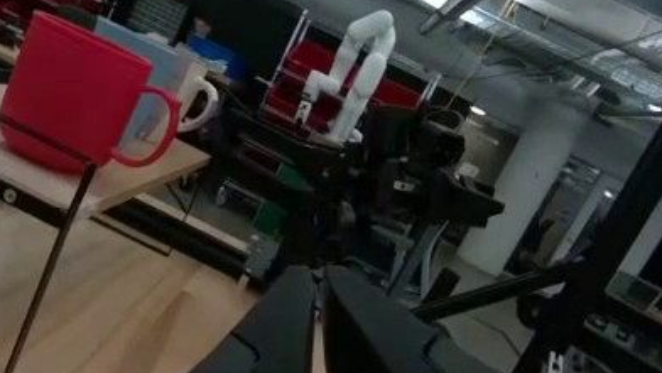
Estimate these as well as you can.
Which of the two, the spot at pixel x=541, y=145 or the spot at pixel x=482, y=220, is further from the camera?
the spot at pixel x=541, y=145
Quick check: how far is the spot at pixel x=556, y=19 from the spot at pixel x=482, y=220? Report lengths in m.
4.43 m
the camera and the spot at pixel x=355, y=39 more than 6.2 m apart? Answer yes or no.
no
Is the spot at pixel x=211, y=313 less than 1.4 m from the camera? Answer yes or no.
yes
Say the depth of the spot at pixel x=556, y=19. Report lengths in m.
4.53 m
